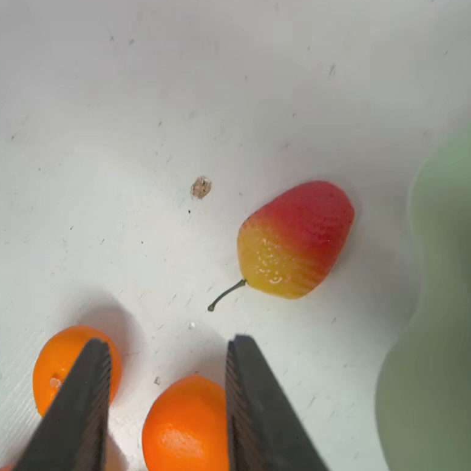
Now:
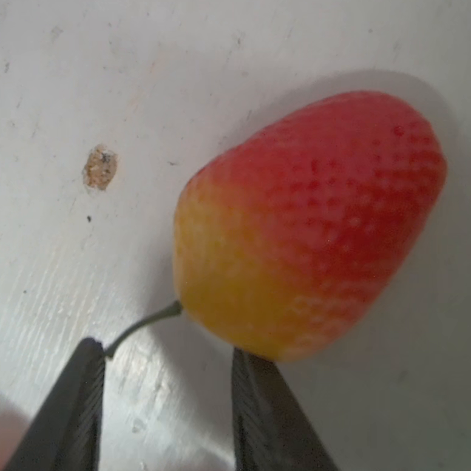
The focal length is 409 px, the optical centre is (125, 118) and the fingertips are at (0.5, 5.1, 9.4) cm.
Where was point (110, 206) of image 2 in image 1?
[202, 208]
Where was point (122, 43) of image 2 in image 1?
[226, 129]
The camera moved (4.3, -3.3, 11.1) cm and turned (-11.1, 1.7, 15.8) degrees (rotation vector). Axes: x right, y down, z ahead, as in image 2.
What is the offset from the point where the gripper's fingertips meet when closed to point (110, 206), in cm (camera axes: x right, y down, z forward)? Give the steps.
Match in image 1: (202, 208)
Lens distortion: small
Without the rotation = (202, 208) rotated by (11.1, -1.7, -15.8) degrees = (199, 106)
Disparity in y = 106 - 206 = -100 px
Pixels from centre = 106 - 118 = -12 px
Depth = (focal length * move down - pixels from centre * move ahead) / disparity = (409 * (-3.3) - (-12) * 11.1) / (-100) = (-1349.7 - (-133.2)) / (-100) = -1216.5 / (-100) = 12.2 cm
Right of the camera: about -0.4 cm
Down from the camera: about 2.4 cm
Offset = (right, down, depth) - fingertips = (-0.4, 2.4, 12.2) - (0.5, 5.1, 9.4) = (-0.9, -2.7, 2.8) cm
If I closed now, would that point be between the fingertips? no
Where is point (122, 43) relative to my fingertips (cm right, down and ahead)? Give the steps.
Match in image 1: (226, 129)
Lens distortion: small
Without the rotation = (226, 129) rotated by (11.1, -1.7, -15.8) degrees = (203, 23)
Disparity in x = 203 - 122 = 81 px
Pixels from centre = 203 - 125 = 78 px
Depth = (focal length * move right - pixels from centre * move ahead) / disparity = (409 * 4.3 - 78 * 11.1) / 81 = (1758.7 - 865.8) / 81 = 892.9 / 81 = 11.0 cm
Right of the camera = (x - centre x) * depth / focal length = (122 - 125) * 11.0 / 409 = -0.1 cm
Down from the camera = (y - centre y) * depth / focal length = (43 - 118) * 11.0 / 409 = -2.0 cm
Offset = (right, down, depth) - fingertips = (-0.1, -2.0, 11.0) - (0.5, 5.1, 9.4) = (-0.6, -7.1, 1.6) cm
If I closed now, would that point be between the fingertips? no
